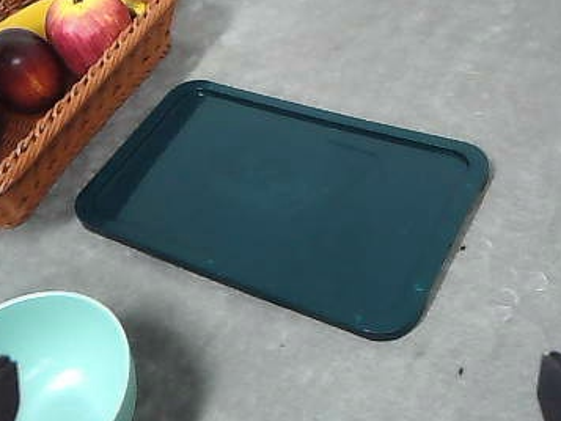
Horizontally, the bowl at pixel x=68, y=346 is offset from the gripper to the left.
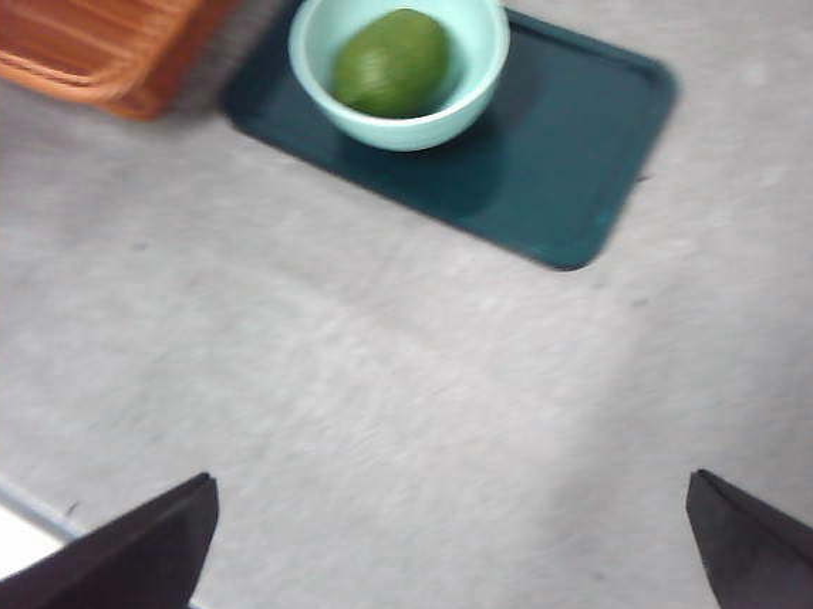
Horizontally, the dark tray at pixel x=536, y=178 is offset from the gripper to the right.
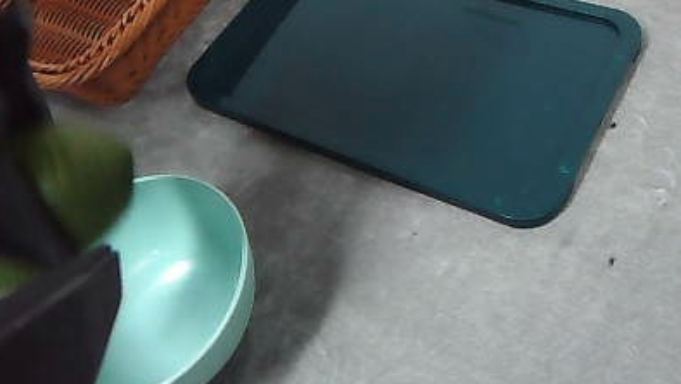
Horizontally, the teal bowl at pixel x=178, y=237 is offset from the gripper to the left.
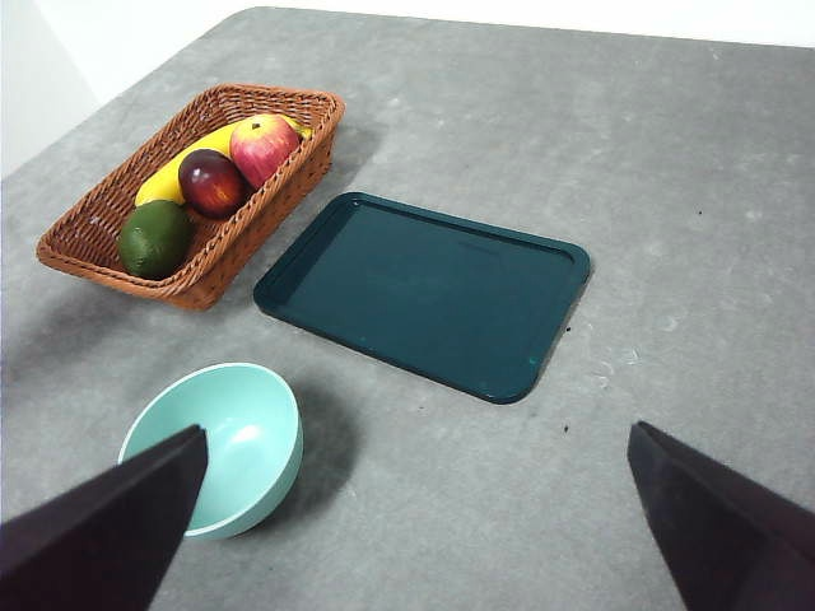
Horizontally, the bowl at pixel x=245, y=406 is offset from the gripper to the left.
